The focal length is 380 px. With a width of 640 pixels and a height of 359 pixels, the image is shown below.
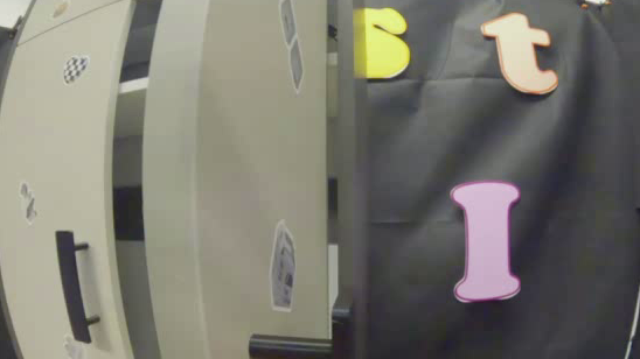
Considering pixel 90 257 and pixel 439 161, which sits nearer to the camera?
pixel 90 257

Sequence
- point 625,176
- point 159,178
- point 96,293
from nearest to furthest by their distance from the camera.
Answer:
point 159,178, point 96,293, point 625,176

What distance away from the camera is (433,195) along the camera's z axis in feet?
2.70

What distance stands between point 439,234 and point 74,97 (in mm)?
762

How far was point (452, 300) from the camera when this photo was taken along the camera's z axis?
2.587 ft

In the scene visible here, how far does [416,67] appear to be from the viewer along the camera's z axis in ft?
2.82

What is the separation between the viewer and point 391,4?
0.88 m

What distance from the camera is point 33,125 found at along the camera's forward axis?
38.8 cm

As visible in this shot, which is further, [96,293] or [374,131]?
[374,131]

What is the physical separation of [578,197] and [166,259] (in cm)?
92.7

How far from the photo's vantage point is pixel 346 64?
1.041 feet

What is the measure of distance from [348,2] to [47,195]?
0.42 meters

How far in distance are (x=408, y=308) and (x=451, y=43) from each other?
0.75 meters

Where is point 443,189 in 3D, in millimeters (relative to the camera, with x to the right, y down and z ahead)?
(278, 19, 819)

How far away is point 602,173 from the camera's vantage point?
2.397 feet

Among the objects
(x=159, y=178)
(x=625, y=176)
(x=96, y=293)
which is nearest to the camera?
(x=159, y=178)

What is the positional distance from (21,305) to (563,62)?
4.084ft

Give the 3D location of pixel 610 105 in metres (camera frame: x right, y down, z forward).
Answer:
(0.728, -0.262, 0.738)

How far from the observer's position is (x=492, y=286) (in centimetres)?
76.4

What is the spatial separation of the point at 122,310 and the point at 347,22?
417mm

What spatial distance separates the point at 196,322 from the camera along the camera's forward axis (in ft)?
0.27

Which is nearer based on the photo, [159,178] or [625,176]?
[159,178]

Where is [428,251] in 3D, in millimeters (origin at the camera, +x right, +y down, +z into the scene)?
(247, 181, 813)
